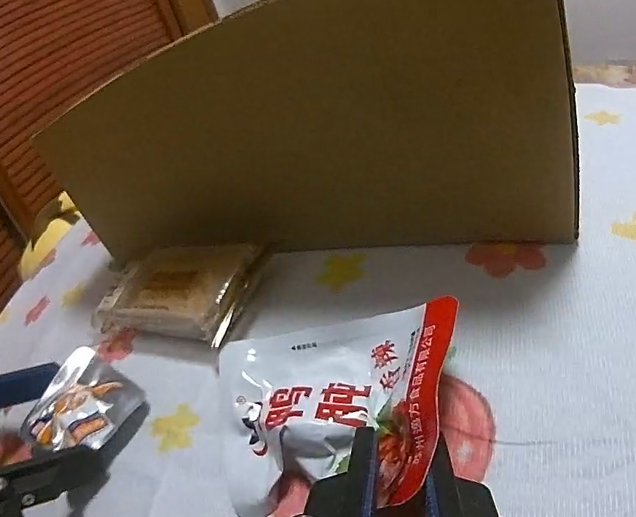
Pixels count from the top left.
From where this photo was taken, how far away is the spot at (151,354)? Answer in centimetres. 21.9
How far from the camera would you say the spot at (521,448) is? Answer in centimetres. 11.1
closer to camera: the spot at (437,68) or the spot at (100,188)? spot at (437,68)
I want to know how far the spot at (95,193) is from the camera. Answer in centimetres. 26.5
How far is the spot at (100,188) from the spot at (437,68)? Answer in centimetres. 21.3
